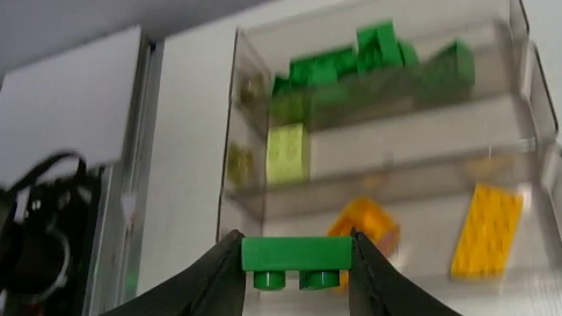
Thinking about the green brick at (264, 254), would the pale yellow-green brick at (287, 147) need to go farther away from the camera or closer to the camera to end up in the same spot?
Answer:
Closer
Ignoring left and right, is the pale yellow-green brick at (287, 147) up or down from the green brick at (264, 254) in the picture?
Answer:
Up
